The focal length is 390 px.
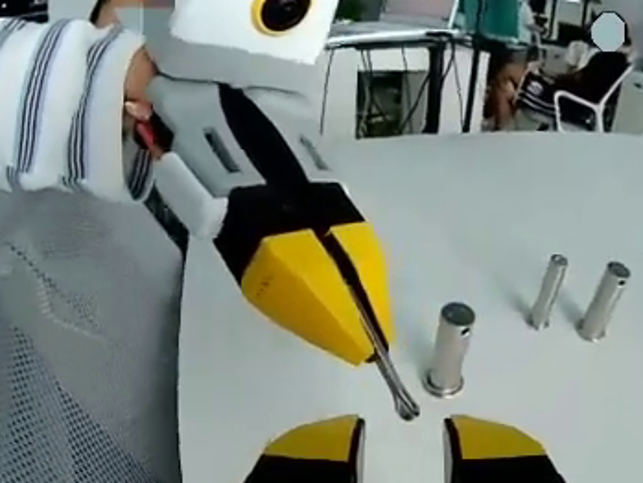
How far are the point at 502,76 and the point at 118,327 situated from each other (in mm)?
2443

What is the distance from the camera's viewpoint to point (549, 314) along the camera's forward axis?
0.902 ft

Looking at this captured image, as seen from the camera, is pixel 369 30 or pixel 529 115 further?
pixel 529 115

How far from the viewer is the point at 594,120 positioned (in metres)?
1.803

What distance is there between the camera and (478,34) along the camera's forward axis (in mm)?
1618

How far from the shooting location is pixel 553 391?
213mm

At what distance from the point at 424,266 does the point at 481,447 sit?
0.262 metres

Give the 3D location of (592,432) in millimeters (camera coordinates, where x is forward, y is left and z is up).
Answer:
(180, -165, -122)

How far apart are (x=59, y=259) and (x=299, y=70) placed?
0.210m

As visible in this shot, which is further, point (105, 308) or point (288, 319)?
point (105, 308)

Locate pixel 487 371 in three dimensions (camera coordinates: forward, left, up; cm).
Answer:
(23.8, -11.0, -8.9)

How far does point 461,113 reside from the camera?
2.000 metres

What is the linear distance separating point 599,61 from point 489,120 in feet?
2.817

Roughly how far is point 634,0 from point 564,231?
6.131 meters

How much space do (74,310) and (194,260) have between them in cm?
14.8

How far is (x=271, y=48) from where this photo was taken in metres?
0.152

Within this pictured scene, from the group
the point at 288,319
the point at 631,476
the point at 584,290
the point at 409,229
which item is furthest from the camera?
the point at 409,229

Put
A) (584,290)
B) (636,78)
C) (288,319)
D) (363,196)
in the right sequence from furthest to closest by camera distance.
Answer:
(636,78)
(363,196)
(584,290)
(288,319)

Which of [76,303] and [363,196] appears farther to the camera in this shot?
[363,196]

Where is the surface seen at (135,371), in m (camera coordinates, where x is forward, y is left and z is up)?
(0.259, 0.143, -0.095)

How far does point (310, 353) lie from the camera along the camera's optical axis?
0.878ft

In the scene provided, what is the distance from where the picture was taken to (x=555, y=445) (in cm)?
18.1

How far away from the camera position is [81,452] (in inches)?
6.92
